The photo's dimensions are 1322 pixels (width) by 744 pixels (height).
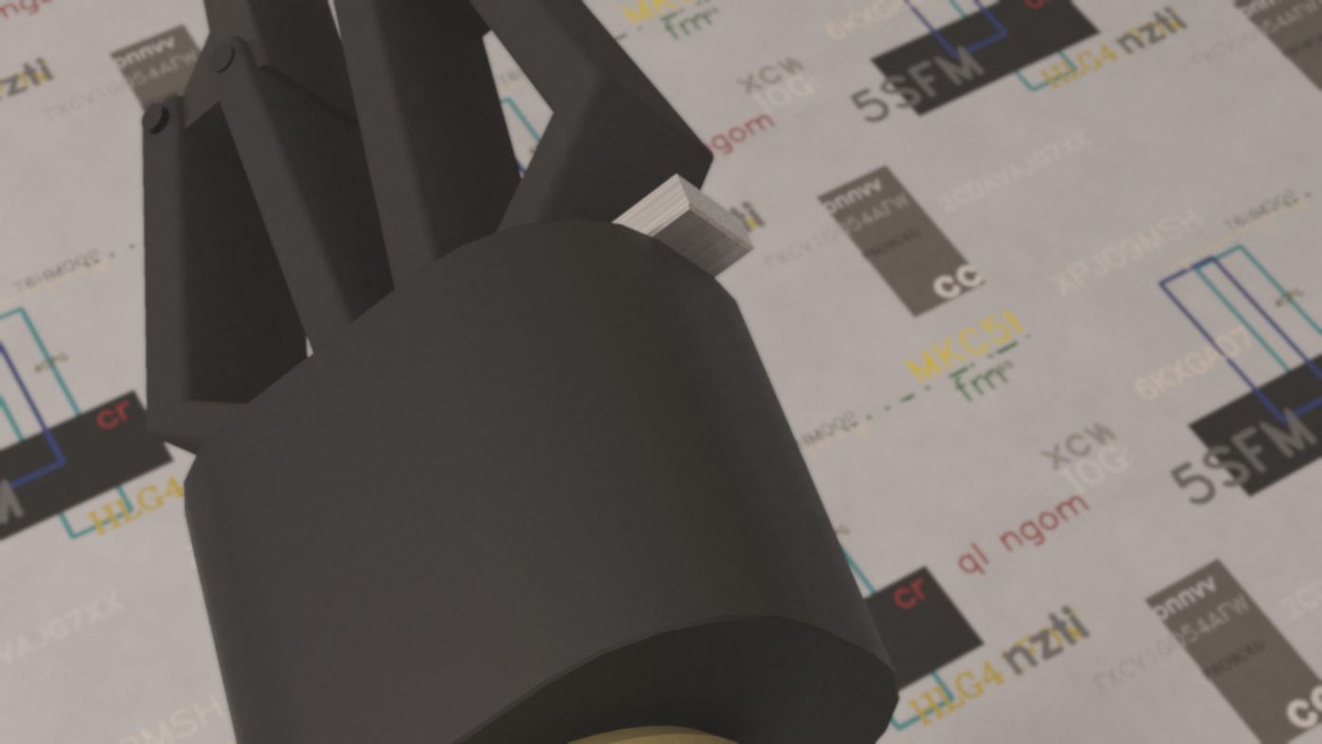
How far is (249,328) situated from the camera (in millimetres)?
341

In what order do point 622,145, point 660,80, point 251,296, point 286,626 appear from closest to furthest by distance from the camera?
point 286,626 → point 622,145 → point 251,296 → point 660,80

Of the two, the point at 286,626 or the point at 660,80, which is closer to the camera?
the point at 286,626

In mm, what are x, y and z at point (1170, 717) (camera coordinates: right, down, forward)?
(276, 187, 1243)

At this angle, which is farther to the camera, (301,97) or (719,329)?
(301,97)

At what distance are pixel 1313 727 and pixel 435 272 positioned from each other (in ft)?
3.460

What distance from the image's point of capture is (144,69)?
59.00 inches

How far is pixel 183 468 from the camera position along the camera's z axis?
1.323 meters

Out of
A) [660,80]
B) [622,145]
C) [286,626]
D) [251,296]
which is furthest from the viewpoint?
[660,80]

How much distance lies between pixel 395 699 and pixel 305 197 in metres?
0.091

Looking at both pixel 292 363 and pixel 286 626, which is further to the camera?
pixel 292 363

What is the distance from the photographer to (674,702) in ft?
0.851

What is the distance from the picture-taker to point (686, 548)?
0.253 m

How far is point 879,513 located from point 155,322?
1006 millimetres

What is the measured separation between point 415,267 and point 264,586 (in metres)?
0.049

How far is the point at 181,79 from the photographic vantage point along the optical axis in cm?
149.4

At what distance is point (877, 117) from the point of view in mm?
1485

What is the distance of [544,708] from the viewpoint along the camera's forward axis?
251mm

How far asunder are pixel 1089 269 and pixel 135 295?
1.920 feet

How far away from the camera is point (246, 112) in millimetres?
334

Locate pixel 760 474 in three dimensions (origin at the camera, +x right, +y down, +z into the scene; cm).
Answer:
(1.2, 1.2, 27.0)

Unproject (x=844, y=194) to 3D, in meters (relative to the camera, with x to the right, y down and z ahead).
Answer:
(0.116, -0.112, 1.448)

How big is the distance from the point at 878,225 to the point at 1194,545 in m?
0.285
